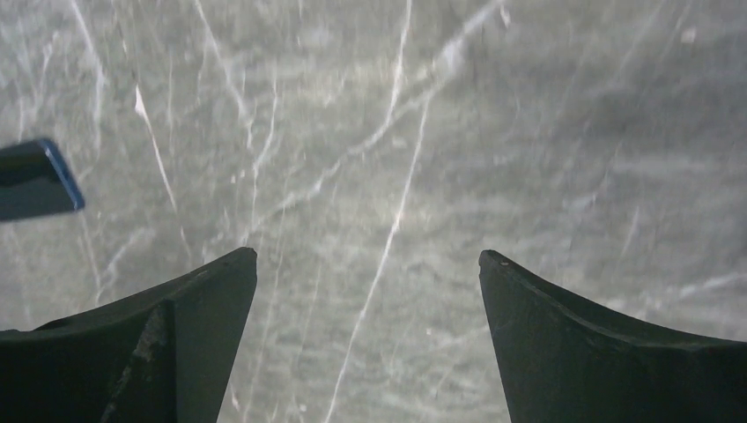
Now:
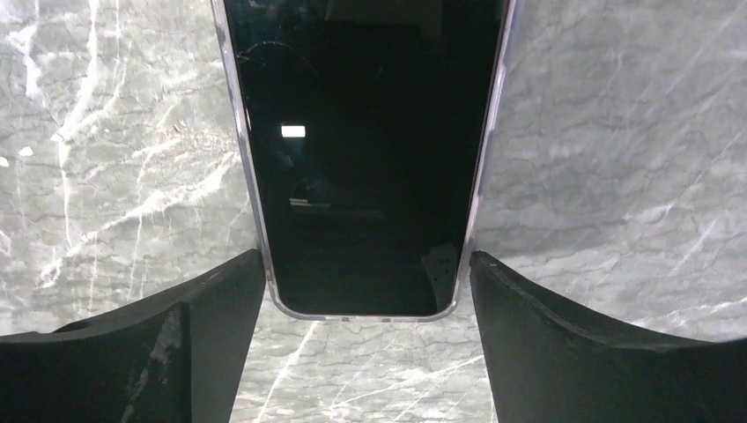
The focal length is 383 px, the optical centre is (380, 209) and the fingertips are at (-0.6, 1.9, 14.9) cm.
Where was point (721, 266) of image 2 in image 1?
[666, 249]
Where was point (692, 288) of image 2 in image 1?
[650, 270]
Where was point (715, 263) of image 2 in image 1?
[658, 246]
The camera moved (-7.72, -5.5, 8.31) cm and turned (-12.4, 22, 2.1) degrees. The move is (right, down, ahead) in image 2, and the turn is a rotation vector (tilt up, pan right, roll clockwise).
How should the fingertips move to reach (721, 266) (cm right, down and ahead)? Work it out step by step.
Same point in image 1: (666, 249)
Lens distortion: small
With the camera's turn undone = (666, 249) rotated by (12.4, -22, -2.1) degrees = (481, 159)
Parallax in x = 481 − 721 = -240 px
Pixels from centre = 481 − 380 = 101 px
Depth = (focal length × move right − pixels from centre × move ahead) ÷ parallax = (383 × (-7.72) − 101 × 8.31) ÷ (-240) = (-2956.76 − 839.31) ÷ (-240) = -3796.07 ÷ (-240) = 15.8 cm
Right of the camera ≈ 14.3 cm
Down from the camera ≈ 2.4 cm
Offset = (right, down, depth) − fingertips = (14.3, 2.4, 15.8) − (-0.6, 1.9, 14.9) = (14.9, 0.5, 0.9) cm
Would the fingertips close on that exact spot? no
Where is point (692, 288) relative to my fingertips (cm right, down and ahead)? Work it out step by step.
Same point in image 1: (650, 270)
Lens distortion: small
With the camera's turn undone = (650, 270) rotated by (12.4, -22, -2.1) degrees = (469, 177)
Parallax in x = 469 − 692 = -223 px
Pixels from centre = 469 − 380 = 89 px
Depth = (focal length × move right − pixels from centre × move ahead) ÷ parallax = (383 × (-7.72) − 89 × 8.31) ÷ (-223) = (-2956.76 − 739.59) ÷ (-223) = -3696.35 ÷ (-223) = 16.6 cm
Right of the camera ≈ 13.7 cm
Down from the camera ≈ 3.5 cm
Offset = (right, down, depth) − fingertips = (13.7, 3.5, 16.6) − (-0.6, 1.9, 14.9) = (14.3, 1.6, 1.7) cm
Would the fingertips close on that exact spot? no
